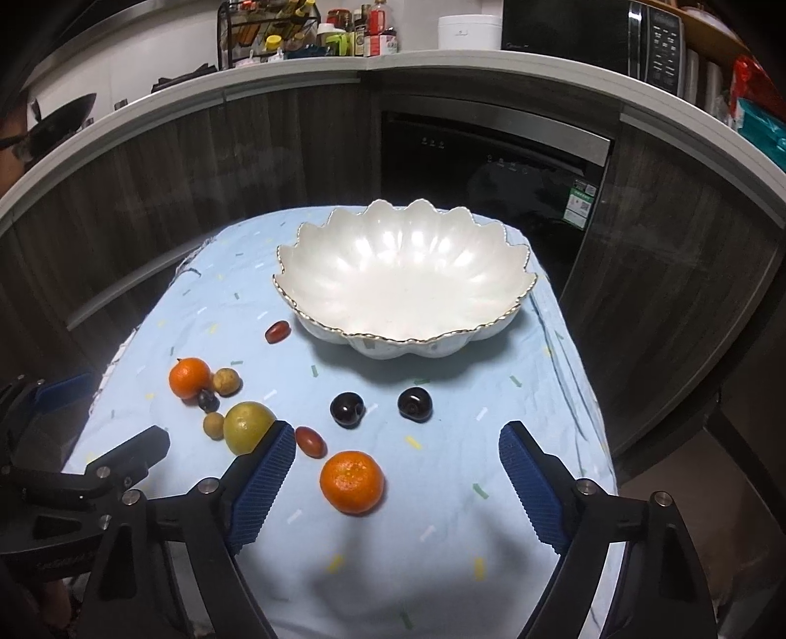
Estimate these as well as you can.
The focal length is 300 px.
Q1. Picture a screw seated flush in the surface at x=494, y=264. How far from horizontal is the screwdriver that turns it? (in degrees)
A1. 39 degrees

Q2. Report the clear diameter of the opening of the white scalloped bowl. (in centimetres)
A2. 26.7 cm

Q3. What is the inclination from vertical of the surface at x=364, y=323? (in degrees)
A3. 88 degrees

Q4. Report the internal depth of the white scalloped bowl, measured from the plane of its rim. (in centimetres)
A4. 6.1 cm

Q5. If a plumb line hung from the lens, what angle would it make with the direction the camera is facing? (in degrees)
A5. 49 degrees

